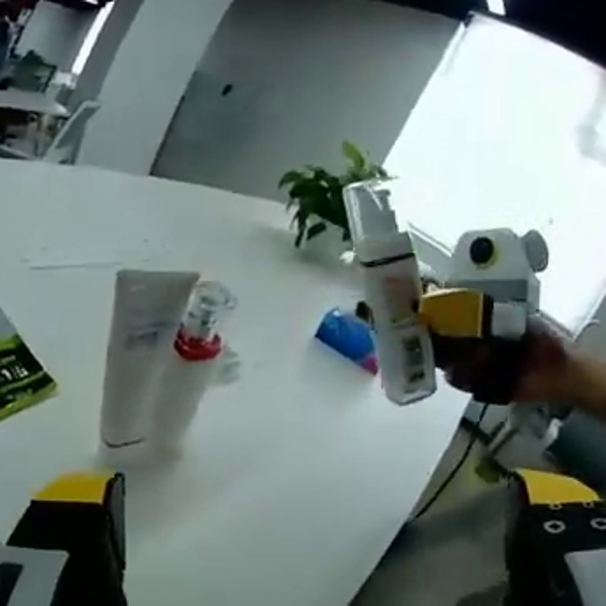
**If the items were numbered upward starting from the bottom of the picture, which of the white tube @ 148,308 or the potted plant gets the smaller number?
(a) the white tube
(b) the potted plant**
(a) the white tube

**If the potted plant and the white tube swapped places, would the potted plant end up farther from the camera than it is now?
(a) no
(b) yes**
(a) no

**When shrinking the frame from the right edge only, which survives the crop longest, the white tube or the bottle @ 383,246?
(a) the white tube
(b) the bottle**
(a) the white tube

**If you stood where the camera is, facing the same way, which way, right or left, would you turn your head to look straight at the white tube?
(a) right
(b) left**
(b) left

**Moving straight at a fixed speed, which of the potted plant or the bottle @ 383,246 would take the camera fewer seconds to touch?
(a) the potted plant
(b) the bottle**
(b) the bottle

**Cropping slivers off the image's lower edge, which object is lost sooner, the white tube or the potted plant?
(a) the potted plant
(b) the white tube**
(b) the white tube

